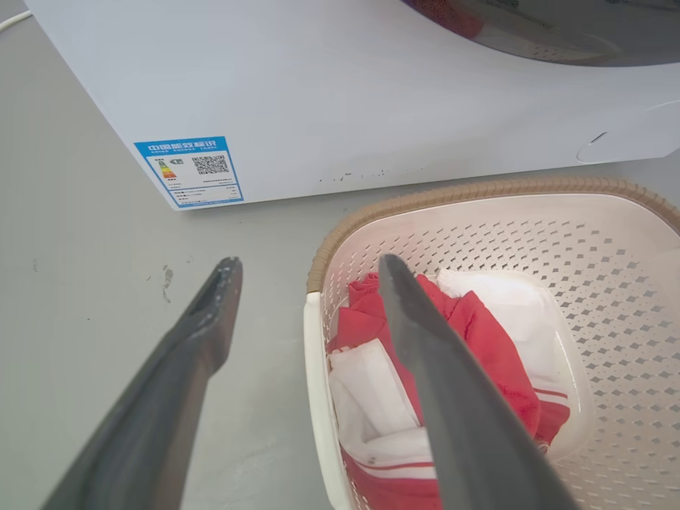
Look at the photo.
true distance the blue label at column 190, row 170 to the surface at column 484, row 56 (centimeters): 24.7
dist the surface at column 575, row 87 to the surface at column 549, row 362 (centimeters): 25.4
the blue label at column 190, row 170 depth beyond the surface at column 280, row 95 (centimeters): 6.6
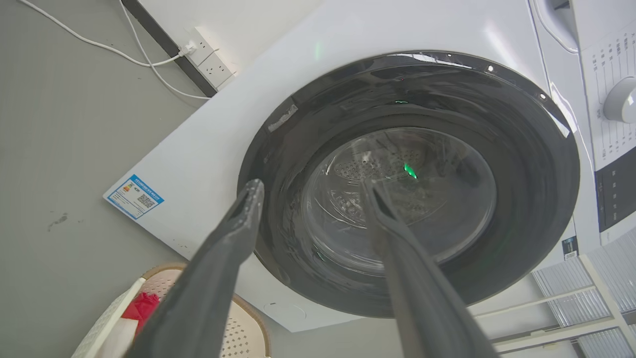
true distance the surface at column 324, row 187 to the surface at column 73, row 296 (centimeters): 45.7
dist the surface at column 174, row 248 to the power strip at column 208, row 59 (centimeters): 70.1
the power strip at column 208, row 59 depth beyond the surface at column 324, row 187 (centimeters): 48.5
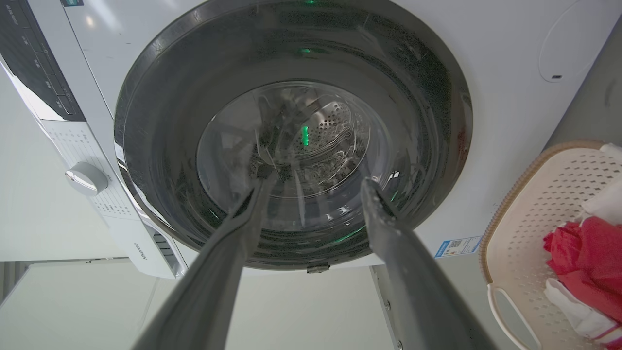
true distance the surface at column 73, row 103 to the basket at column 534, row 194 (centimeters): 67.8
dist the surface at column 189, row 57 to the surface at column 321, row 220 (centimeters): 35.5
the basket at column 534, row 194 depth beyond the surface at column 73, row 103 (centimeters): 4.7
